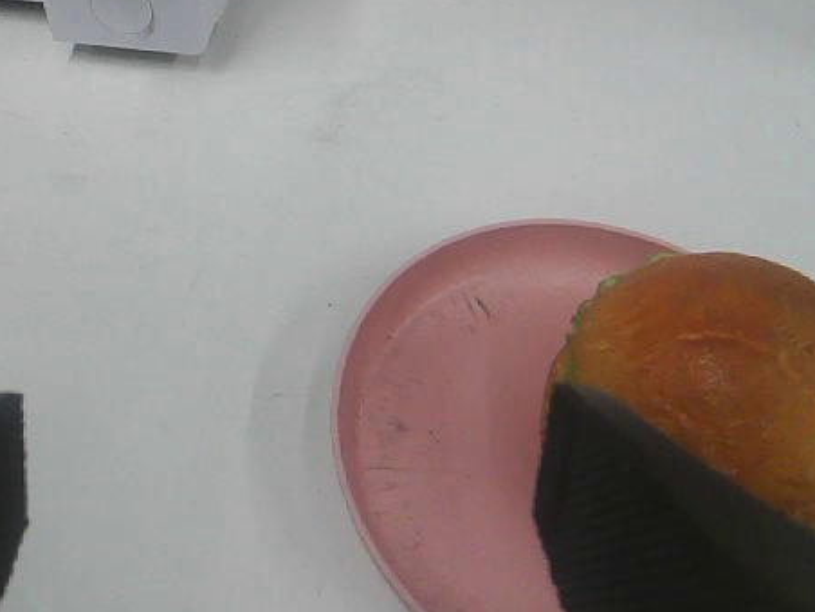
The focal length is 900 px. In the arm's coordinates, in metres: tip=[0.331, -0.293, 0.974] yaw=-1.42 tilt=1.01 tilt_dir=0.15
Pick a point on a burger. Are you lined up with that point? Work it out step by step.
Burger: pixel (714, 374)
Going straight down, the gripper lands: below the picture
Gap right in the picture ≈ 0.137 m
Gap up in the picture ≈ 0.081 m
Picture right, in the arm's axes = (cos(yaw), sin(yaw)) = (cos(-1.42), sin(-1.42)) = (0.150, -0.989)
Picture up, in the arm's axes = (-sin(yaw), cos(yaw)) = (0.989, 0.150)
Move = gap right × picture right + gap up × picture up = 0.137 × (0.150, -0.989) + 0.081 × (0.989, 0.150) = (0.101, -0.123) m
Goal = tip + move = (0.331, -0.293) + (0.101, -0.123) = (0.432, -0.416) m
Distance to move = √(0.101² + (-0.123)²) = 0.159 m
Lined up (within 0.02 m)? 0.159 ≥ 0.02, so no
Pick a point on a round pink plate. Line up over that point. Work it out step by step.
Round pink plate: pixel (446, 416)
Going straight down, the gripper lands: below the picture
Gap right in the picture ≈ 0.074 m
Gap up in the picture ≈ 0.115 m
Picture right, in the arm's axes = (cos(yaw), sin(yaw)) = (cos(-1.42), sin(-1.42)) = (0.150, -0.989)
Picture up, in the arm's axes = (-sin(yaw), cos(yaw)) = (0.989, 0.150)
Move = gap right × picture right + gap up × picture up = 0.074 × (0.150, -0.989) + 0.115 × (0.989, 0.150) = (0.125, -0.056) m
Goal = tip + move = (0.331, -0.293) + (0.125, -0.056) = (0.456, -0.349) m
Distance to move = √(0.125² + (-0.056)²) = 0.137 m
Lined up to begin with (within 0.02 m)? 0.137 ≥ 0.02, so no
